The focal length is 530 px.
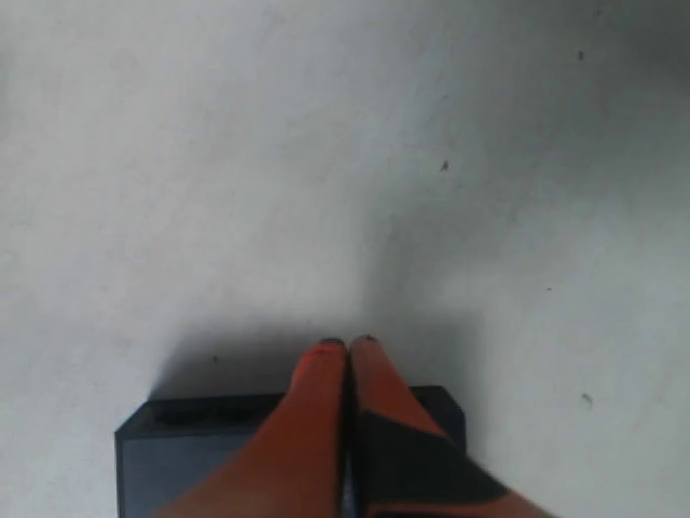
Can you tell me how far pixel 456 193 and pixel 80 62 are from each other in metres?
0.106

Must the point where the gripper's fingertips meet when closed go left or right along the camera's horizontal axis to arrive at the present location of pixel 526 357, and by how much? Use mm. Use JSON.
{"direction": "right", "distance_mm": 49}

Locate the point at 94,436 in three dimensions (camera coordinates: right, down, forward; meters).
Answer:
(-0.065, 0.053, 0.141)

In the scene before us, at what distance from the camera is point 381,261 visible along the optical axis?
14.4 cm

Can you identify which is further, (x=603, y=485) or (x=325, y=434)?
(x=603, y=485)

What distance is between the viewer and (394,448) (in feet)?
0.246

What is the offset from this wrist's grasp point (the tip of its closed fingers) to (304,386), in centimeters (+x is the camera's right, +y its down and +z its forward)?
(-0.8, -0.6, -2.7)

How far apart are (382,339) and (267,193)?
5.0 centimetres

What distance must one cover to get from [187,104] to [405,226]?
0.220 feet

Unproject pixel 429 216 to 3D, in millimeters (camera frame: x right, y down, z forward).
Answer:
(24, -5, 145)

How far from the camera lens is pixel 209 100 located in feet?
0.468

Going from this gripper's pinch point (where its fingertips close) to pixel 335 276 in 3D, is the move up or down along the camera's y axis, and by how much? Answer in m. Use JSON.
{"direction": "up", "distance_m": 0.021}

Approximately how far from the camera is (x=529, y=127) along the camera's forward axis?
145mm

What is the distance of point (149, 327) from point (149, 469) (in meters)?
0.036

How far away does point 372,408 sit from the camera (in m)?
0.086

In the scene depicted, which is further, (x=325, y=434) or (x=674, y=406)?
(x=674, y=406)

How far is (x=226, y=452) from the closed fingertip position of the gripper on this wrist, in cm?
3.2

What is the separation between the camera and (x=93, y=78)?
0.141 metres

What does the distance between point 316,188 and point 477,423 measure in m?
0.078

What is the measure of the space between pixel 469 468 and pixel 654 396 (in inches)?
4.14

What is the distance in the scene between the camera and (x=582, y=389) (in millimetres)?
147

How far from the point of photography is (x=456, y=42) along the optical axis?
5.71 inches

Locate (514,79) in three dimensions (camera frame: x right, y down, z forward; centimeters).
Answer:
(4.7, -4.2, 14.5)

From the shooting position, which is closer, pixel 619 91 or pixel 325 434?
pixel 325 434

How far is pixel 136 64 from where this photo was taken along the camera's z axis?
0.466ft
